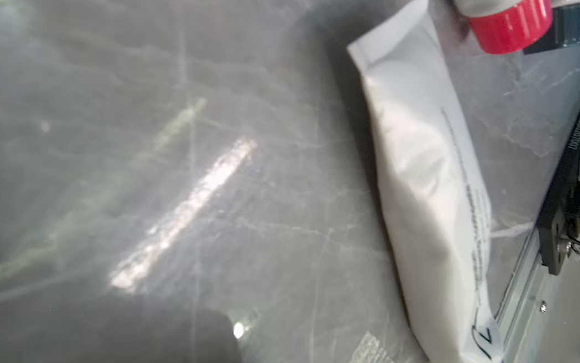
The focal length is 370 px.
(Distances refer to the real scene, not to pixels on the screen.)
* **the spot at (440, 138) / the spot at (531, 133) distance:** 18.1 centimetres
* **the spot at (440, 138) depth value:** 10.8 centimetres
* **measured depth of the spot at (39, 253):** 6.4 centimetres
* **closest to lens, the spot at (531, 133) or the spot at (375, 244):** the spot at (375, 244)
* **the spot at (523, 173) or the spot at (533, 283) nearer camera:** the spot at (523, 173)
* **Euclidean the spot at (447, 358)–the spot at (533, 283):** 19.6 centimetres
